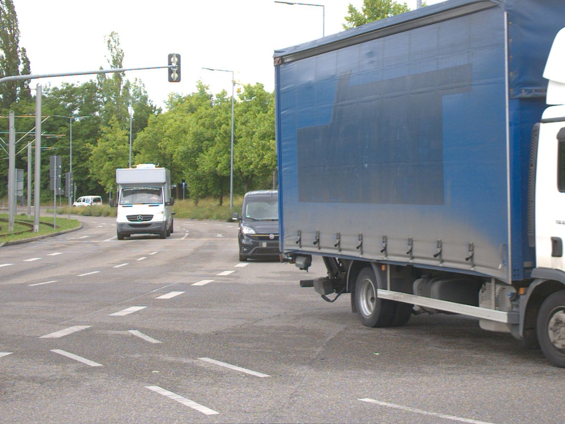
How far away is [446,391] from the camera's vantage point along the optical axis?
1018 centimetres

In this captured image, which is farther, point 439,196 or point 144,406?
point 439,196

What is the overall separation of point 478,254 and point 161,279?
13259 millimetres

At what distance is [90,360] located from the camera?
1233 cm

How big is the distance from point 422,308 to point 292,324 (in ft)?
8.92

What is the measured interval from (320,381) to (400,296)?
11.9 ft

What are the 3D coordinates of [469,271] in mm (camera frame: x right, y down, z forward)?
(1946, 611, 12612)

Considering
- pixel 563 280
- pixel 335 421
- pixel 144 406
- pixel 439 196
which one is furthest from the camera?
pixel 439 196

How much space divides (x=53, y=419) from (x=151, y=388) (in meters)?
1.60

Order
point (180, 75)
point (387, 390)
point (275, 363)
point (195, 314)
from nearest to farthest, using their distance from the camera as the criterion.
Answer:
point (387, 390) → point (275, 363) → point (195, 314) → point (180, 75)

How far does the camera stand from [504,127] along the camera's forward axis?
12049mm

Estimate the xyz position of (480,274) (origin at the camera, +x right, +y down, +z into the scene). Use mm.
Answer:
(2008, 630, 12353)

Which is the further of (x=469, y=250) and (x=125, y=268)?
(x=125, y=268)

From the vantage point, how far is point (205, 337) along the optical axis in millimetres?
14465

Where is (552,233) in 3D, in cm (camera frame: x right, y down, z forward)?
(252, 20, 1137)

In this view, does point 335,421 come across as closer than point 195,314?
Yes

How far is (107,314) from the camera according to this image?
17867 millimetres

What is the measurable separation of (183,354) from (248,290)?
9.62 metres

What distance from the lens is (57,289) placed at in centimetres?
2306

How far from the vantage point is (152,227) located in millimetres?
48036

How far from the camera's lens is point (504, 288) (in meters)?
12.6

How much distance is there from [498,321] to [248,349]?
9.13 ft

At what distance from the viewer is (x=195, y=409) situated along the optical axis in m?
9.35
